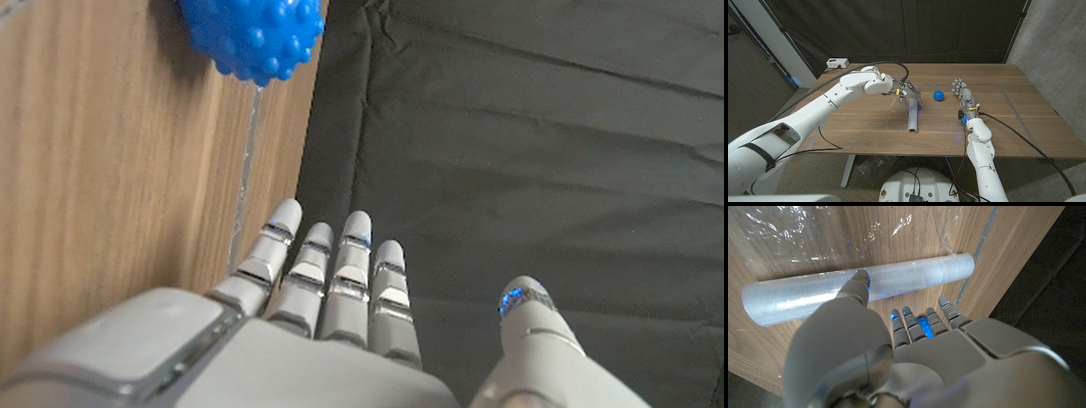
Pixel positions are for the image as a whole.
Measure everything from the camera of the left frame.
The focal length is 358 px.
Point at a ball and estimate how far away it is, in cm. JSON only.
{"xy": [250, 12], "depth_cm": 14.0}
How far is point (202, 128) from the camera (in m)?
0.20
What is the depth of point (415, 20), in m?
0.54
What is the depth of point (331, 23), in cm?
52.9
